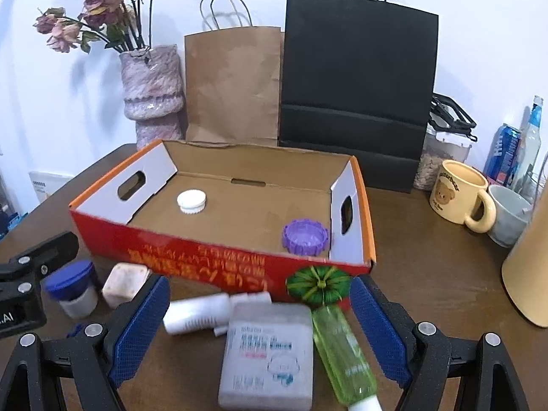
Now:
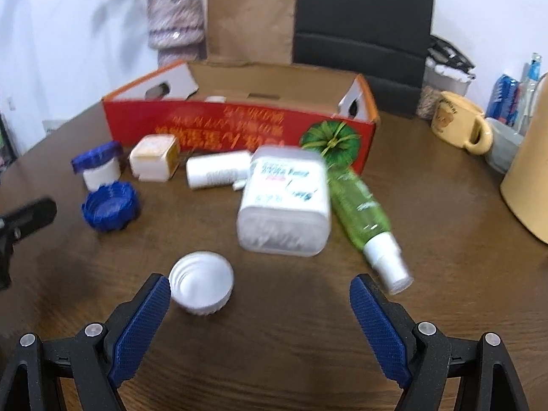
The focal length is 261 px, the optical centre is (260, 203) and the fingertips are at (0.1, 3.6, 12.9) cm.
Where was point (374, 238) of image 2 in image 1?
[359, 402]
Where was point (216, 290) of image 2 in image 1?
out of view
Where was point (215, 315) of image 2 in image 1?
out of view
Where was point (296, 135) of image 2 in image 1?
[280, 277]
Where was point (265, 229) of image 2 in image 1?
[246, 404]
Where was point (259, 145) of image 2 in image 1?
[239, 285]
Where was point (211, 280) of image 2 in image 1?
out of view
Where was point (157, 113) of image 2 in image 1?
[128, 236]
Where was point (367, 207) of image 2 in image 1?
[356, 372]
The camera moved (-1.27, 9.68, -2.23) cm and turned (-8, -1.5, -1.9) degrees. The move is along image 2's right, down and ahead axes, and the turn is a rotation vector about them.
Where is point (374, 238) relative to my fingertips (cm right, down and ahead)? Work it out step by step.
Match in image 1: (359, 402)
Lens distortion: too large to triangulate
Estimated depth ≈ 16.9 cm
Right of the camera ≈ 7.9 cm
Down from the camera ≈ 2.4 cm
From the fingertips = (right, down, depth) − fingertips = (7.9, 2.4, 16.9) − (0.1, 3.6, 12.9) = (7.8, -1.2, 4.0) cm
Between the fingers? no
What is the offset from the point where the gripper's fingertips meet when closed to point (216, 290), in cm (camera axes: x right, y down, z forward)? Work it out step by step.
Match in image 1: out of view, so can't triangulate
Estimated depth ≈ 14.8 cm
Right of the camera ≈ -2.6 cm
Down from the camera ≈ 5.1 cm
From the fingertips = (right, down, depth) − fingertips = (-2.6, 5.1, 14.8) − (0.1, 3.6, 12.9) = (-2.7, 1.5, 1.9) cm
Between the fingers? no
